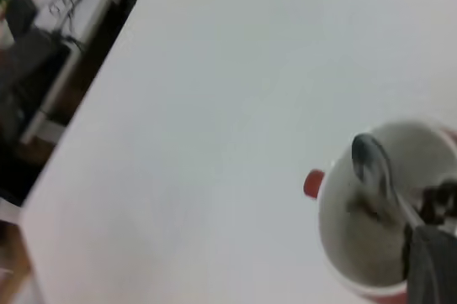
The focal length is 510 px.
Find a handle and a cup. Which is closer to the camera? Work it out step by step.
Handle: at (313, 181), depth: about 36.7 cm
Cup: at (431, 158), depth: about 22.0 cm
Comparison: 22.0 < 36.7
Closer to the camera: cup
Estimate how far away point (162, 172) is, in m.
0.529
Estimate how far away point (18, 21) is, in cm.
156.0
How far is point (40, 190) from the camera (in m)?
0.755
